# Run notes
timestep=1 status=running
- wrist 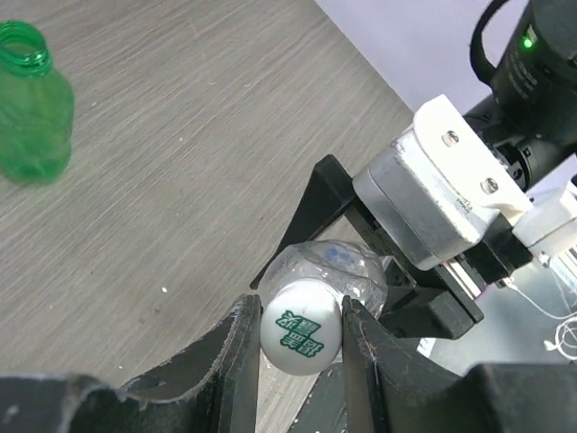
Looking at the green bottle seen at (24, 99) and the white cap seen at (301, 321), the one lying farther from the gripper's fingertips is the green bottle.
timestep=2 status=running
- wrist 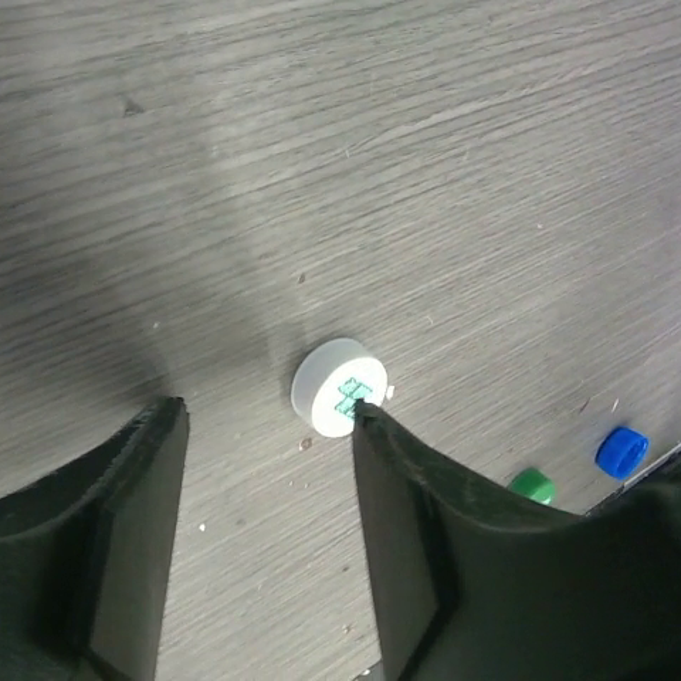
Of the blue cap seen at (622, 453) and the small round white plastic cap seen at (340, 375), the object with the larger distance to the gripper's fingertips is the blue cap.
